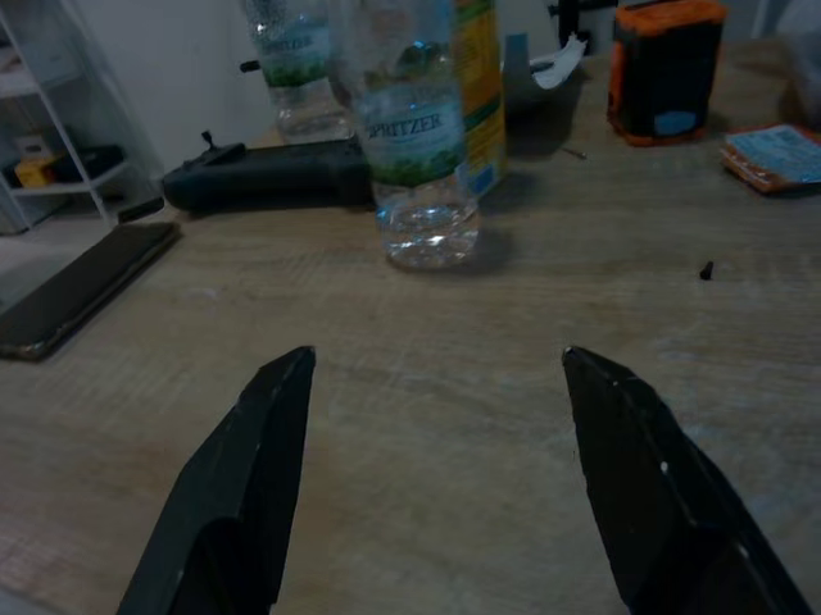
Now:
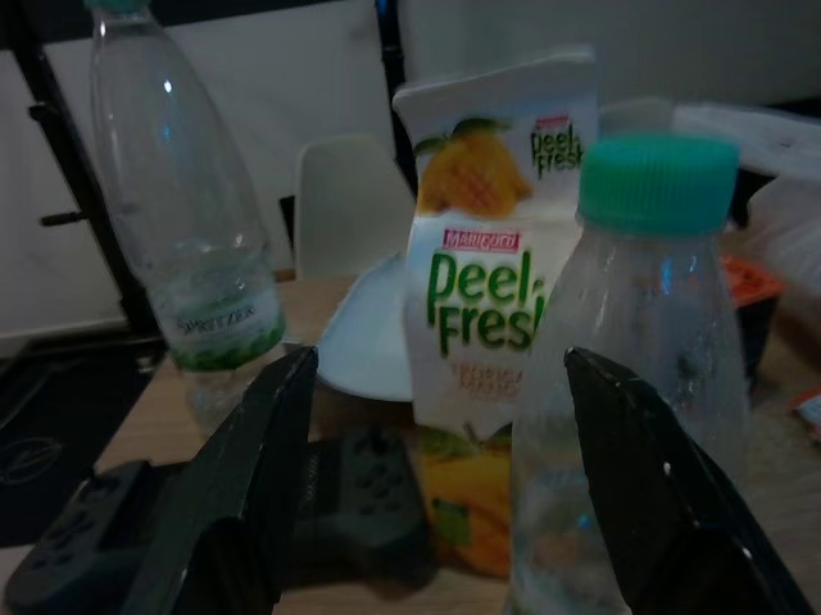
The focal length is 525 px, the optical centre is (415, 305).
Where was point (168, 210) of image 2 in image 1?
out of view
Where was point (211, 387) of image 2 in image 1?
[285, 100]
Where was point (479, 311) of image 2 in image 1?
out of view
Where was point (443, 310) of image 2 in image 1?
out of view
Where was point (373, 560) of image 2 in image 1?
[343, 181]
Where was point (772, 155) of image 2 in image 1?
out of view
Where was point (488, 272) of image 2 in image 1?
out of view
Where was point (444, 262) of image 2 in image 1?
out of view
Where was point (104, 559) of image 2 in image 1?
[204, 169]
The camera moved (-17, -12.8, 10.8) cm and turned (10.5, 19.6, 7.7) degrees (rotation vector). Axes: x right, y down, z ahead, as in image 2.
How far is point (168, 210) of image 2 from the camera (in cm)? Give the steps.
In image 1: out of view, so can't triangulate
Depth by eye ≈ 28.0 cm
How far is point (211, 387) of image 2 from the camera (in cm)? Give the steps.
In image 1: (285, 100)
Lens distortion: small
Without the rotation = (285, 100) rotated by (-10.5, -19.6, -7.7) degrees = (57, 215)
Parallax in y = 215 − 387 = -172 px
Pixels from centre = 215 − 305 = -90 px
Depth = (focal length × move down − pixels from centre × move ahead) / parallax = (525 × (-12.8) − (-90) × 10.8) / (-172) = (-6720 − (-972)) / (-172) = -5748 / (-172) = 33.4 cm
